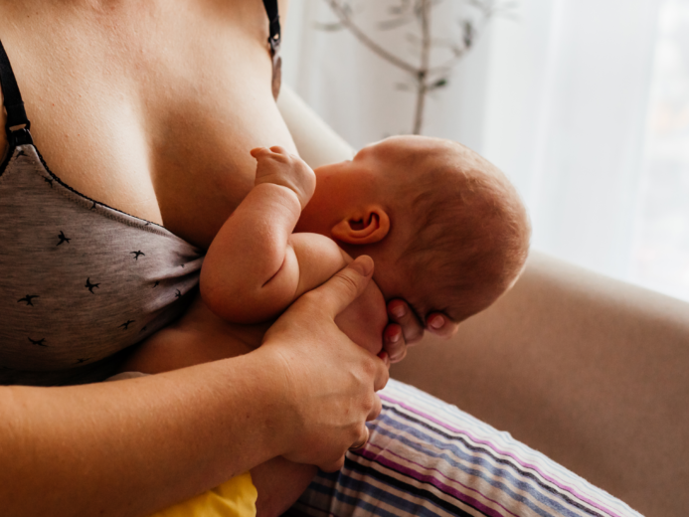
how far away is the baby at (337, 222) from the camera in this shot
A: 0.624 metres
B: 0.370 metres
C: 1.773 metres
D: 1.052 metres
A: 0.624 metres
